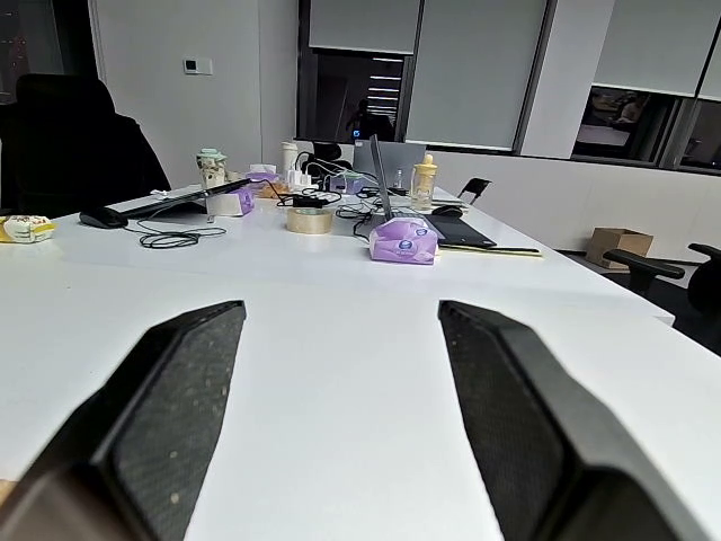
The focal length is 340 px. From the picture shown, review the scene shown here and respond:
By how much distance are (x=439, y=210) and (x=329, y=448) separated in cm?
98.8

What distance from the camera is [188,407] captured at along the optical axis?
70 millimetres

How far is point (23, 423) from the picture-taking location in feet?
0.782

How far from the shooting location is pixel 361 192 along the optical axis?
1423mm

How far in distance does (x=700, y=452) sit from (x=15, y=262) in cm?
83.1

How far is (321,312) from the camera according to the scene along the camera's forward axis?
1.423ft

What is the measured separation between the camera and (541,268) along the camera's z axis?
0.675m

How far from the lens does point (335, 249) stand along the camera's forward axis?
2.292 feet

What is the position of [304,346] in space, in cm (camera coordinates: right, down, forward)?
(-4.8, 5.9, 35.8)

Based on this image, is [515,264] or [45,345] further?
[515,264]

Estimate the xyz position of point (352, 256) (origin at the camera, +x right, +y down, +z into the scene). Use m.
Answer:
(0.002, -0.067, 0.665)

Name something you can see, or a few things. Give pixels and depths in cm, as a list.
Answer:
- tape roll (308, 220): 79.3 cm
- purple tissue pack (403, 240): 62.5 cm

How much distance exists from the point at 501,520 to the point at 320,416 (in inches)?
8.41

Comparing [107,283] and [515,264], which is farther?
[515,264]

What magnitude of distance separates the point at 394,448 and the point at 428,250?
0.445 m

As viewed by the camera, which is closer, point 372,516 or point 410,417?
point 372,516

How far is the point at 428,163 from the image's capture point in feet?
3.656

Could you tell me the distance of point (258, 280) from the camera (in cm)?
51.9
